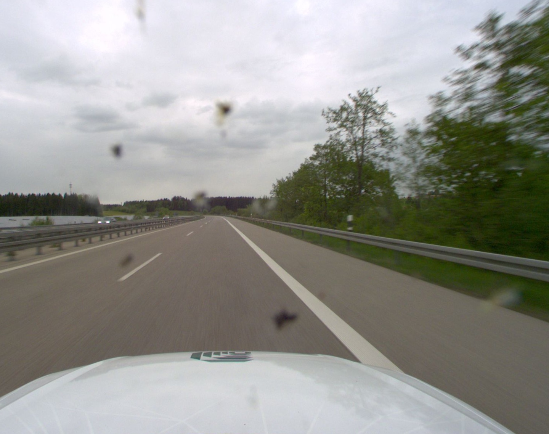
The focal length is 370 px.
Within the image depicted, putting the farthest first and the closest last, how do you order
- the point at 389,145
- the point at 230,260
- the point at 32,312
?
the point at 389,145 > the point at 230,260 > the point at 32,312

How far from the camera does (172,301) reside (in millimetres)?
6224

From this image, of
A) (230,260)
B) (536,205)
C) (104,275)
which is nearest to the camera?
(104,275)

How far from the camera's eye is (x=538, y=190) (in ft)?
54.4

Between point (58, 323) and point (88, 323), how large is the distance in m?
0.42

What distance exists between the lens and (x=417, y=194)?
59.3 feet

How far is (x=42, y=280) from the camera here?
7993 millimetres

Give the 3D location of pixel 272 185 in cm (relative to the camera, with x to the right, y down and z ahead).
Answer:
(-105, -600, 7330)

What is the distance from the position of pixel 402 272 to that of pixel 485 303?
320 cm

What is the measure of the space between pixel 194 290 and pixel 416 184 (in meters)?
16.1

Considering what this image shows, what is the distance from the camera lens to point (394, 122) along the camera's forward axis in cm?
3310

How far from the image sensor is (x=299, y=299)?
667cm

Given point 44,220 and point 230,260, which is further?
point 44,220

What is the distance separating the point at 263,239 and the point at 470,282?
43.3 feet

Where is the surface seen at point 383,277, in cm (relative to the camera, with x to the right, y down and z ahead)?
(246, 139, 927)

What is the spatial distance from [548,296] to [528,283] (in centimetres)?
78

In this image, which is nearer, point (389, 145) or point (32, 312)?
point (32, 312)

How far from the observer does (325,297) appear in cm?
692

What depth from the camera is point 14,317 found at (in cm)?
501

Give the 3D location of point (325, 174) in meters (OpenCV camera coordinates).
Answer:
(4.34, -3.84, 34.98)

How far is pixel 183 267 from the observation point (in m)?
10.3

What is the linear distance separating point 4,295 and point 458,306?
8058mm
